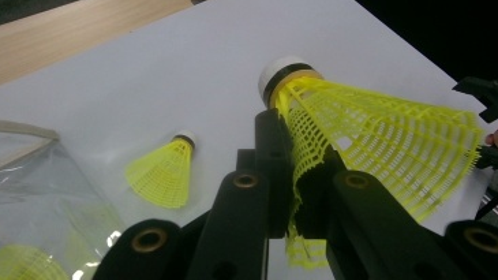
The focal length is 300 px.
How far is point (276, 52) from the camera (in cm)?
44.9
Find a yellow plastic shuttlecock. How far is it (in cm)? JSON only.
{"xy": [157, 174], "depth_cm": 30.1}
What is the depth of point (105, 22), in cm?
41.9
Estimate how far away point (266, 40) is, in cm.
45.8
